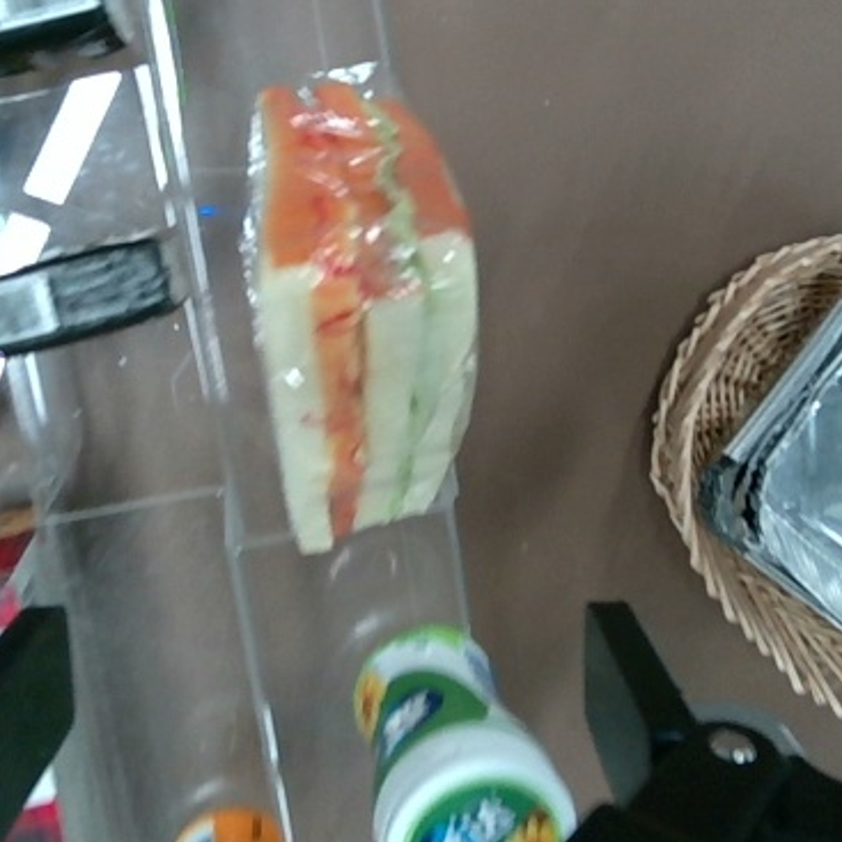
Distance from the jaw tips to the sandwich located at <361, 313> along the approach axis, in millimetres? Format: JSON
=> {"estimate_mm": 52}
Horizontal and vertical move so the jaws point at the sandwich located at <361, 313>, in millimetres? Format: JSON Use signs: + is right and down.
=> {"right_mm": 3, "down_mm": -46}
